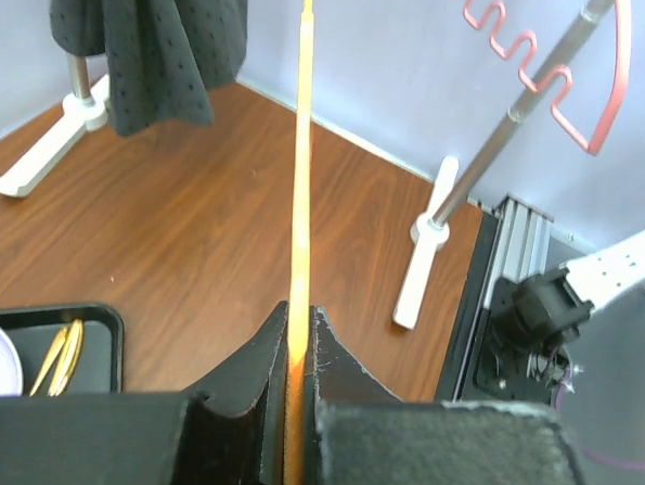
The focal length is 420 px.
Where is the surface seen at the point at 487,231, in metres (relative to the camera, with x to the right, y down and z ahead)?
(0.295, -0.020, 0.753)

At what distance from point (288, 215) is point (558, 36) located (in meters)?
0.463

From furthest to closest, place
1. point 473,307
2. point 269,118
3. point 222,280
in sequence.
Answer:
point 269,118
point 473,307
point 222,280

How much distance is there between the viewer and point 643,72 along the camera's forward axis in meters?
0.572

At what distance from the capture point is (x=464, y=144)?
0.766 metres

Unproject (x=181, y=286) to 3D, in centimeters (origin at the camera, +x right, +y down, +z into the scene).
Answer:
(-18.2, 5.7, 54.8)

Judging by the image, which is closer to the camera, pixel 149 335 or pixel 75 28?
pixel 75 28

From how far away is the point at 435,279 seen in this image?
65.9 cm

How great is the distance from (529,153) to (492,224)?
13.7 centimetres

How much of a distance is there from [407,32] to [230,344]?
54.5 centimetres

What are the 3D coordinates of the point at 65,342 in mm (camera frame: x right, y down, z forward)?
(-287, 112, 470)

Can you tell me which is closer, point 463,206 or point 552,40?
point 552,40

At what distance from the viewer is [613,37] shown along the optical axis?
55.9 cm

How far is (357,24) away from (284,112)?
19.8 cm

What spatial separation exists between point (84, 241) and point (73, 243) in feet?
0.041

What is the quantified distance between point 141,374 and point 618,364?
69.4 cm

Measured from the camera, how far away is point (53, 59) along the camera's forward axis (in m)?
0.631

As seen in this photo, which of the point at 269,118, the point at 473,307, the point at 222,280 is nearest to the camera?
the point at 222,280

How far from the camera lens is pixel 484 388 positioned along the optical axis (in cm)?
56.4

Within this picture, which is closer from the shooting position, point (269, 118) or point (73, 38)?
point (73, 38)

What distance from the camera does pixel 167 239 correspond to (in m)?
0.581

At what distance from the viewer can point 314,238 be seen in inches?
25.41

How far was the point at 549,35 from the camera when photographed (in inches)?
23.22
